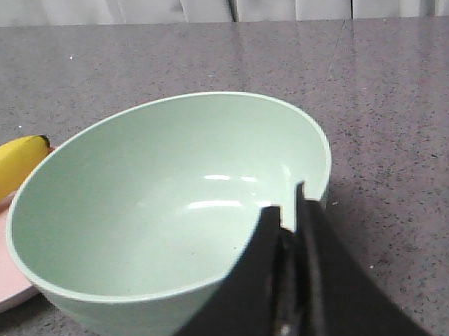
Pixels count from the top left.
fingertip approach distance the bowl at column 155, row 197: 24.7 cm.
left or right from the jaws to the bowl at column 155, row 197: Left.
the banana at column 2, row 172 lateral side relative to the gripper: Left.
fingertip plane to the banana at column 2, row 172: 29.1 cm.
